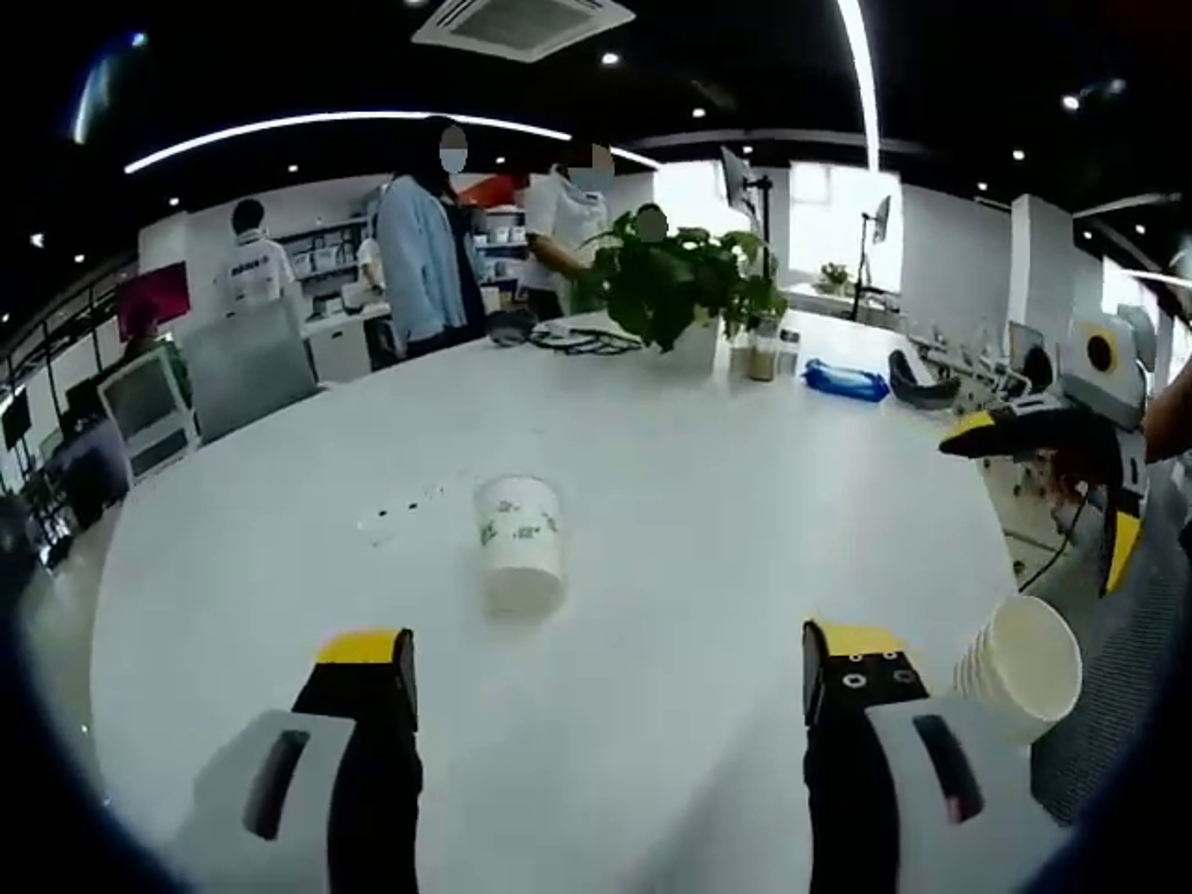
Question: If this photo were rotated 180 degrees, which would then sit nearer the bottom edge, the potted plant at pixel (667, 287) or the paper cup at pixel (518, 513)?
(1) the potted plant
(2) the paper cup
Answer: 1

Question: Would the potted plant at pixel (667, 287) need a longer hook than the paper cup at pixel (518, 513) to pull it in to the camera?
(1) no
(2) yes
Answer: 2

